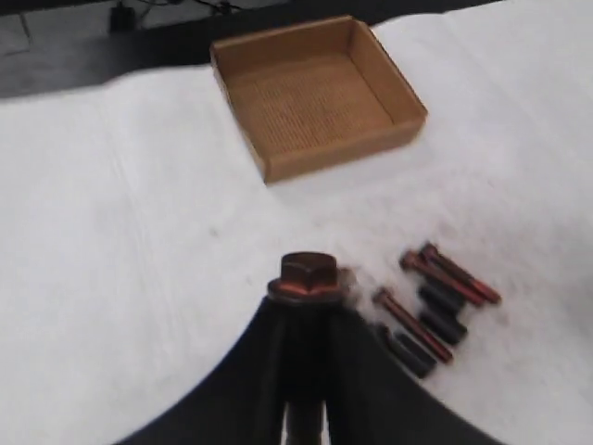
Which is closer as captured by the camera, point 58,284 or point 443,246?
point 58,284

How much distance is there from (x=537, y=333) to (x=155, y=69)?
0.422 meters

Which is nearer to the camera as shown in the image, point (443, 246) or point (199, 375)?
point (199, 375)

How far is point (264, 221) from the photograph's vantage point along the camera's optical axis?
15.17 inches

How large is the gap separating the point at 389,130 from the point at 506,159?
0.432 feet

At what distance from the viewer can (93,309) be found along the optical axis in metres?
0.330

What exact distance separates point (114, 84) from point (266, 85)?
0.486 feet

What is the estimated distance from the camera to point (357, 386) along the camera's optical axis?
0.077 meters

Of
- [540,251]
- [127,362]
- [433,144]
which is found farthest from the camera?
[433,144]

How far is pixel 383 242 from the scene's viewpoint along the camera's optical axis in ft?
1.269

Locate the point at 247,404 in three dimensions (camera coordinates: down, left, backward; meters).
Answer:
(0.031, 0.008, -0.070)

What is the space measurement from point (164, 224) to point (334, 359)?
302mm

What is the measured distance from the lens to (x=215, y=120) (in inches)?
17.27

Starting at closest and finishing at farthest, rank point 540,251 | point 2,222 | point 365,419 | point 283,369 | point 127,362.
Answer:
point 365,419
point 283,369
point 127,362
point 2,222
point 540,251

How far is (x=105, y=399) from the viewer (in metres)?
0.299

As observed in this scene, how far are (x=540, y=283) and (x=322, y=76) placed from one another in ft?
0.934

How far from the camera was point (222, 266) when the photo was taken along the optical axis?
0.359 metres

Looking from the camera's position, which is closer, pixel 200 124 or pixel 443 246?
pixel 443 246

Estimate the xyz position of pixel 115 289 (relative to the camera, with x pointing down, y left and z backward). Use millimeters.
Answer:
(64, 134, -340)

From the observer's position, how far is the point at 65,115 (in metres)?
0.424

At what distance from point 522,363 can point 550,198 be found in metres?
0.164

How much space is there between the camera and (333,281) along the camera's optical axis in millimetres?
109

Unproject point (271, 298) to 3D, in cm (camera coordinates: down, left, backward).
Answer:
(2.3, 0.6, -10.9)
